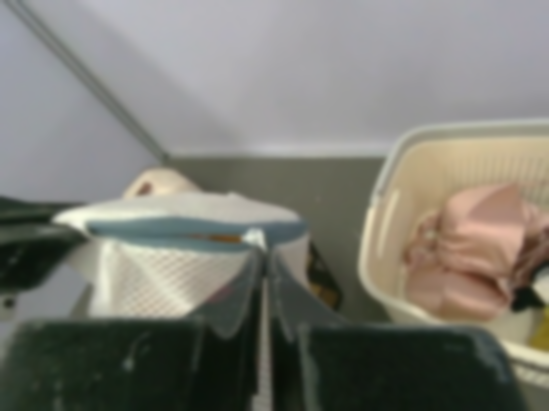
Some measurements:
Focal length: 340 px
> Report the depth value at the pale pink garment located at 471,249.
44.8 centimeters
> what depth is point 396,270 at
52.6 centimeters
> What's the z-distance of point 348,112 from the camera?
69.6 centimeters
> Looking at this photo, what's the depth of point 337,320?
7.4 centimeters
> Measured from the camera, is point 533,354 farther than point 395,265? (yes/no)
No
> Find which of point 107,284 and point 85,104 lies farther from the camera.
Point 85,104
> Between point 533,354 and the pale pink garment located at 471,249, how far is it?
16.4 centimeters
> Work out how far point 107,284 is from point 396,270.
45.3 centimeters
